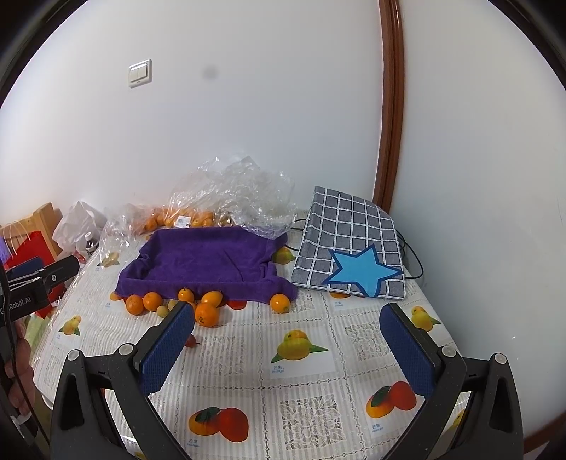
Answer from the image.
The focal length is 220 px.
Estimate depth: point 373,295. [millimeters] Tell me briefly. The distance between the lens and point 373,295 is 387 millimeters.
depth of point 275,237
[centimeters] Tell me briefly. From where the picture was taken, point 275,237 is about 51.0 centimeters away.
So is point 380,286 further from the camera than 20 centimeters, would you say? yes
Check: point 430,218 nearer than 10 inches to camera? no
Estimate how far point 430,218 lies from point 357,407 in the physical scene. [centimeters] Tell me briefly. Point 357,407 and point 430,218 are 48.8 centimeters apart.
